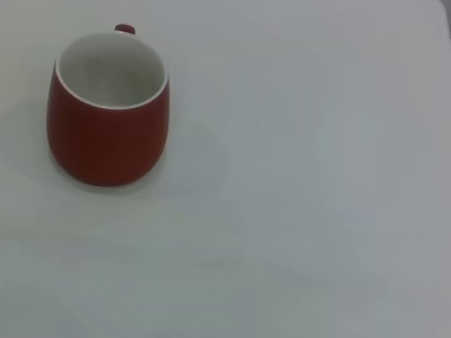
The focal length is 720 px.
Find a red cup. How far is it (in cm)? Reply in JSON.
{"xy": [108, 119], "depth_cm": 50.8}
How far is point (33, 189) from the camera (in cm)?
56.5
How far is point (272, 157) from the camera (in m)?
0.598
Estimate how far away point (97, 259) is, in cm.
53.8
